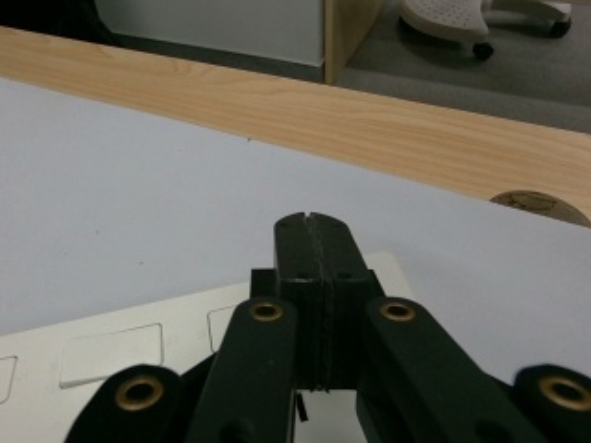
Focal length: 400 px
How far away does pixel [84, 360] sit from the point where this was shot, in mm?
113 millimeters
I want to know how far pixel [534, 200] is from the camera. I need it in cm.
20.9 centimeters
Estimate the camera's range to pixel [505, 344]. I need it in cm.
13.8 centimeters
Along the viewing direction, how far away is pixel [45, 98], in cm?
25.8 centimeters
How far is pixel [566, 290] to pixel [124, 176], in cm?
20.0 centimeters
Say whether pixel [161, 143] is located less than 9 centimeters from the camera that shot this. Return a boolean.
False
